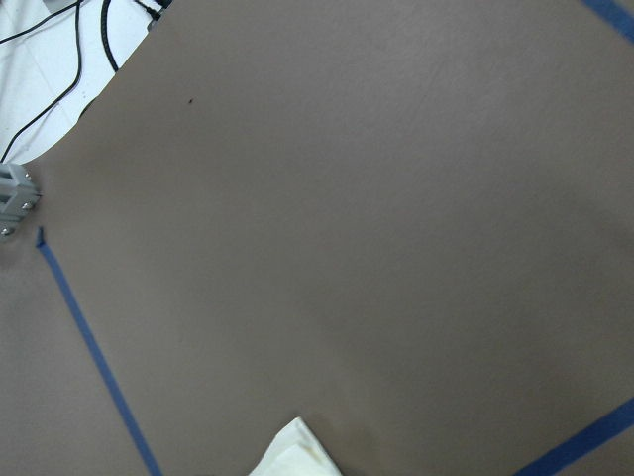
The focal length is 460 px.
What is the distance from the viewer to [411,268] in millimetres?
268

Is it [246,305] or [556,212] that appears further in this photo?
[246,305]

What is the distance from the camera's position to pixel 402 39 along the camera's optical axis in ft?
0.931

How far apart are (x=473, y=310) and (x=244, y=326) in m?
0.148

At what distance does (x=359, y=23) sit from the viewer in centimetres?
29.7

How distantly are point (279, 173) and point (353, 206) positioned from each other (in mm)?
59

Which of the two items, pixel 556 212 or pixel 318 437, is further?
pixel 318 437

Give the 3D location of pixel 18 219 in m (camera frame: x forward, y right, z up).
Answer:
(0.403, -0.264, 0.015)

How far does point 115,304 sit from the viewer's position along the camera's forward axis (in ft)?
1.174

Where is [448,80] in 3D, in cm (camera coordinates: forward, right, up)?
(27.0, 7.7, 9.2)

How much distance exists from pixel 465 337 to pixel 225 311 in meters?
0.159

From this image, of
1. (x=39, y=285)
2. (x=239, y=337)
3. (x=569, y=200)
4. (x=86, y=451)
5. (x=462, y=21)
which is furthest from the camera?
(x=39, y=285)

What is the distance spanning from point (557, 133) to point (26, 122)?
0.619 metres

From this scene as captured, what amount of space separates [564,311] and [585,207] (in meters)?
0.055

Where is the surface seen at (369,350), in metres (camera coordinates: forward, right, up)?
(0.272, 0.031, -0.068)

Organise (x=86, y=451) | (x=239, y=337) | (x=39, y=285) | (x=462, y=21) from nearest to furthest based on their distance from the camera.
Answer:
1. (x=462, y=21)
2. (x=239, y=337)
3. (x=86, y=451)
4. (x=39, y=285)

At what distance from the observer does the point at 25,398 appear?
38.9 cm

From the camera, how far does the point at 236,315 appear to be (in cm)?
31.3

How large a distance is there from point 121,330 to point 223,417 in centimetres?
11.0

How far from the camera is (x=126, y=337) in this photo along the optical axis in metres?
0.350

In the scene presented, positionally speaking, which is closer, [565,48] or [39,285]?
[565,48]

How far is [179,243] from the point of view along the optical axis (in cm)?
33.8

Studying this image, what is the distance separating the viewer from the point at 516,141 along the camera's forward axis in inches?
9.89
